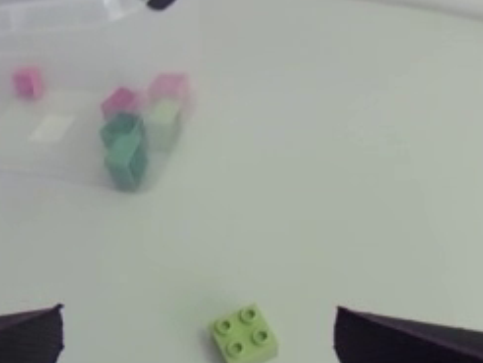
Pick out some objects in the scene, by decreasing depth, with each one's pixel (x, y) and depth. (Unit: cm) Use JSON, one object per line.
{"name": "pink toy brick", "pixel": [169, 85], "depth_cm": 35.3}
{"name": "light green toy brick", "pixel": [161, 124], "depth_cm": 34.6}
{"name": "teal toy brick", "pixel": [126, 161], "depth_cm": 34.3}
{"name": "teal toy brick", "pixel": [122, 124], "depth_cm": 32.0}
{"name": "pink toy brick", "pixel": [28, 81], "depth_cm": 30.0}
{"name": "pink toy brick", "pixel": [122, 101], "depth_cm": 29.8}

